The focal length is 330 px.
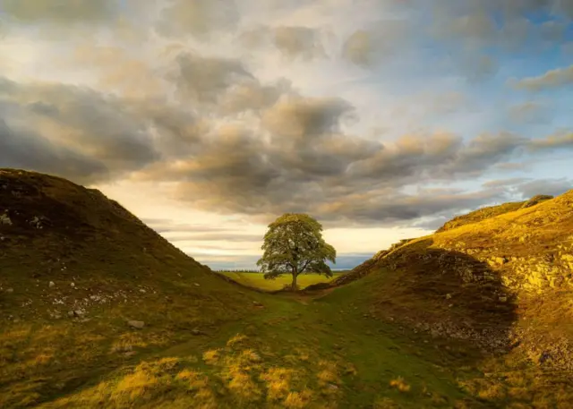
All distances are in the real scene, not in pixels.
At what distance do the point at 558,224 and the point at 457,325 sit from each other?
23649 millimetres

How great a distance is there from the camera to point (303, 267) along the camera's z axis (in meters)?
64.4

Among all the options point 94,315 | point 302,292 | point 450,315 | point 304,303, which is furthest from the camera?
point 302,292

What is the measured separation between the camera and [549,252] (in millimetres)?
39812

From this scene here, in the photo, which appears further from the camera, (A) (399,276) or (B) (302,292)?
(B) (302,292)

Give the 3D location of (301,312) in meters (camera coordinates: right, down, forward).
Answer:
(1.77, 12.96, 40.03)

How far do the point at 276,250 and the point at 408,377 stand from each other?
41380 mm

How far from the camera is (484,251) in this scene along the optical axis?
4700 centimetres

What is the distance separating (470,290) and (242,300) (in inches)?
1096

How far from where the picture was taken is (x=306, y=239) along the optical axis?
64750 mm

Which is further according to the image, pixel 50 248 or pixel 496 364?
pixel 50 248

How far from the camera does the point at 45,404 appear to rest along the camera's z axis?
16.2 metres

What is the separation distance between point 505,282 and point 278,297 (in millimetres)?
29814

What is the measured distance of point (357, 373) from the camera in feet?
80.7

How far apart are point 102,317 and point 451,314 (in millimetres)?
34543

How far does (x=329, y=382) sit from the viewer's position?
2223 centimetres

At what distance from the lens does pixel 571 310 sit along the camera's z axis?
31484mm

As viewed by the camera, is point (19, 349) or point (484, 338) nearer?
point (19, 349)

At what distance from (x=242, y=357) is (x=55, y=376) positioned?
1114 centimetres

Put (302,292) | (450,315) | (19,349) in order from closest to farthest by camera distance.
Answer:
1. (19,349)
2. (450,315)
3. (302,292)

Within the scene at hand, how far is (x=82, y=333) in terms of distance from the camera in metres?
24.4

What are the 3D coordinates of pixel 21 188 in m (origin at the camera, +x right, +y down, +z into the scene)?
(-35.08, -2.14, 44.38)

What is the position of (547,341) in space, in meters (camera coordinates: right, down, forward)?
(22.85, 11.99, 29.30)
